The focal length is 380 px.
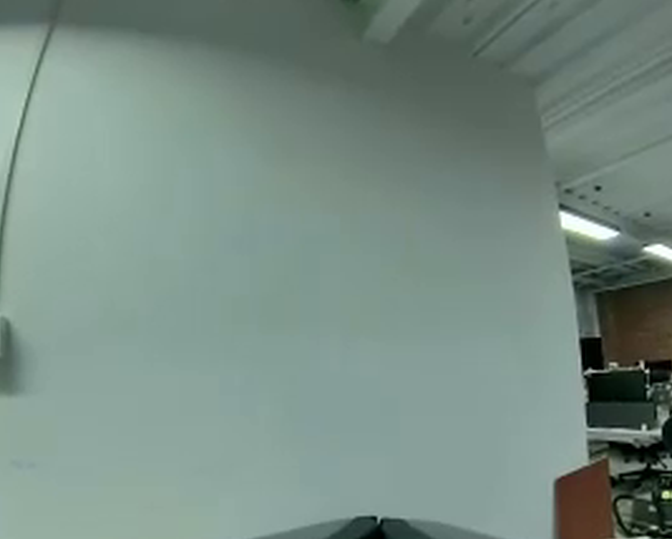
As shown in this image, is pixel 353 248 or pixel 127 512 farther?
pixel 353 248

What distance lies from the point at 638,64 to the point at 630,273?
14.297 feet

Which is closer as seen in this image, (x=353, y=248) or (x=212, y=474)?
(x=212, y=474)

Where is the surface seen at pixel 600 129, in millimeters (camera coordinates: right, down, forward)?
(1610, -938, 2040)

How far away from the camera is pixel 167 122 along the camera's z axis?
0.941 metres

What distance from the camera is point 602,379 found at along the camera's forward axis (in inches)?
118.00

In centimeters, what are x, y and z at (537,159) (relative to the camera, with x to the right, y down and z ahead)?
(89.8, -52.6, 159.4)

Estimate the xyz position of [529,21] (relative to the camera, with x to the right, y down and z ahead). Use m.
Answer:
(0.781, -1.089, 1.397)

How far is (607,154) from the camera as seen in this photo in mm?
2294

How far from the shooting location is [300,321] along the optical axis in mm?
954

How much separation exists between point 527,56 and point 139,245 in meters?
1.789

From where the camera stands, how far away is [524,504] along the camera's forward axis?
3.631ft

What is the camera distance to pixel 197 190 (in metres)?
0.931

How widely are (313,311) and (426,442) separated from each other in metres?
0.510

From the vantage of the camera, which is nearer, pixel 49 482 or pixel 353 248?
pixel 49 482

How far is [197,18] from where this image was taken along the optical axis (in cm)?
105.2

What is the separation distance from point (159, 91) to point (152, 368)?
0.702 meters

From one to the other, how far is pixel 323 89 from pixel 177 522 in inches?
48.96

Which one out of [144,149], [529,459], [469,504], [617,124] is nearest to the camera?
[144,149]

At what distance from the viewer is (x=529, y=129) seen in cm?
163.2

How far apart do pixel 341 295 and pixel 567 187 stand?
8.972ft

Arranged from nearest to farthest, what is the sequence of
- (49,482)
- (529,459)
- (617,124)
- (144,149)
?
(49,482) < (144,149) < (529,459) < (617,124)

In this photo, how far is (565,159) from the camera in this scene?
95.69 inches
